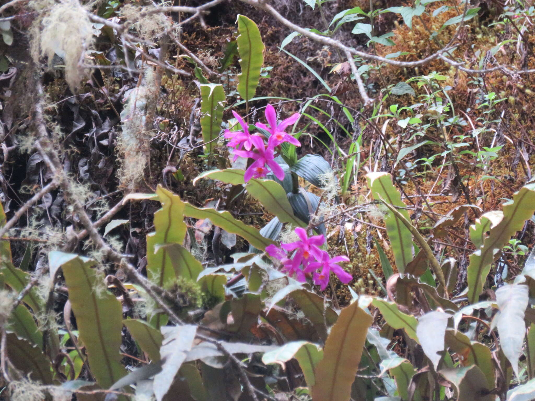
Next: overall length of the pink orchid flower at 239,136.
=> 5.3 centimetres
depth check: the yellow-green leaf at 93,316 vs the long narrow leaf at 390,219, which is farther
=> the long narrow leaf
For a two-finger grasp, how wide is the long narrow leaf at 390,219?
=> 2.7 centimetres
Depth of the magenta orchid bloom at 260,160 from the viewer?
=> 69.4 centimetres
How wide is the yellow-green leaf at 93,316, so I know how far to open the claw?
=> 4.4 centimetres
